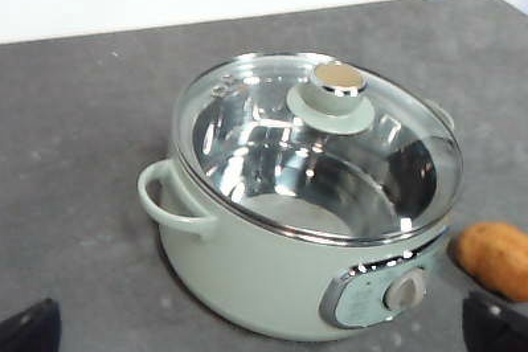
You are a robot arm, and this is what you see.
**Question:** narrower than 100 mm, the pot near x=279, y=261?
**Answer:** no

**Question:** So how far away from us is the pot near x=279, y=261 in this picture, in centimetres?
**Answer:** 41.6 cm

